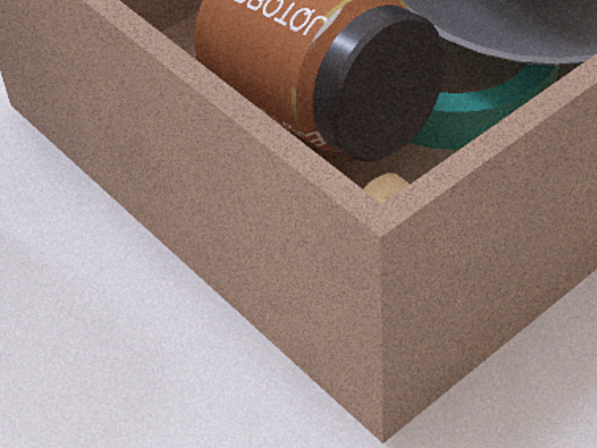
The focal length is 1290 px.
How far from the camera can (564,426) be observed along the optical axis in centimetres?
49.0

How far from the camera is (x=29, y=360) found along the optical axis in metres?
0.526

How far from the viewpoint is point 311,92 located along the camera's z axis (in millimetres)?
522

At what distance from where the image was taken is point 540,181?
1.495ft

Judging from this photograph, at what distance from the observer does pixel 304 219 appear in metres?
0.437

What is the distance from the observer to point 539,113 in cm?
43.3

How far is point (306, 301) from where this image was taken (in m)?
0.474
